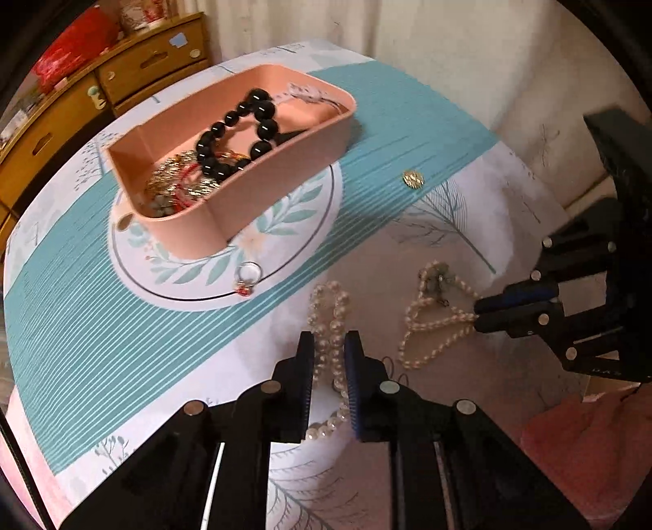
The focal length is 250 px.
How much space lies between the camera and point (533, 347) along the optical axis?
0.148 meters

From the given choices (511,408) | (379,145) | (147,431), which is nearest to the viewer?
(147,431)

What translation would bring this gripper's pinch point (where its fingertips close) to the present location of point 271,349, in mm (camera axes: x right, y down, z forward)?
(-30, 6, 5)

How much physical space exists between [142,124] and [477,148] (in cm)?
34.1

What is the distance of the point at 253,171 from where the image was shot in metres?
0.125

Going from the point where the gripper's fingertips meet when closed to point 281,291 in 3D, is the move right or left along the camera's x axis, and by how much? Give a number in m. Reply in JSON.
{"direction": "left", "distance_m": 0.025}

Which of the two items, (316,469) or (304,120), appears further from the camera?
(304,120)

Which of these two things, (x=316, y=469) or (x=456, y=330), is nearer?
(x=316, y=469)

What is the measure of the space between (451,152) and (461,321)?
6.88 inches

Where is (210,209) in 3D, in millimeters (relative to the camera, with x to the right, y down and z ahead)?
(-60, -35, 120)

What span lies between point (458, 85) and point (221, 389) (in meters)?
0.427

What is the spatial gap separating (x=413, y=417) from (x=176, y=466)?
0.069m

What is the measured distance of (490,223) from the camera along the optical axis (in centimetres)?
18.5

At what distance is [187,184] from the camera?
0.153 m

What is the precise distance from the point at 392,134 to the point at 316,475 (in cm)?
28.1

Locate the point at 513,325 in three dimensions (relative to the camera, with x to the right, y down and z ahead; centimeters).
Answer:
(11.1, 2.9, 11.5)

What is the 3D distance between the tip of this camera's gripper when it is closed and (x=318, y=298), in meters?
0.027

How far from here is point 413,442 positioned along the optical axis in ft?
0.180

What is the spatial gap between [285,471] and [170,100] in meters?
0.399

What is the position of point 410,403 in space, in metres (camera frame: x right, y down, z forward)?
(0.028, 0.041, 0.071)

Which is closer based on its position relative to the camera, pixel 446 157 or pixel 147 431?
pixel 147 431

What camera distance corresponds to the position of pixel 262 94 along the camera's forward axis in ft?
0.441

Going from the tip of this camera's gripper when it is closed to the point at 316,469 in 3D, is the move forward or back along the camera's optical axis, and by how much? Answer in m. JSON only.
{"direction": "back", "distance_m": 0.018}

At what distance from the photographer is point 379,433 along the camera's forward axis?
68 millimetres

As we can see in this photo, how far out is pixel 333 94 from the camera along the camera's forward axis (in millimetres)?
167

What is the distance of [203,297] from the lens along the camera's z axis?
0.467ft

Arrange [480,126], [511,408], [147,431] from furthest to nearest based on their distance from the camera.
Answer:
[480,126]
[511,408]
[147,431]
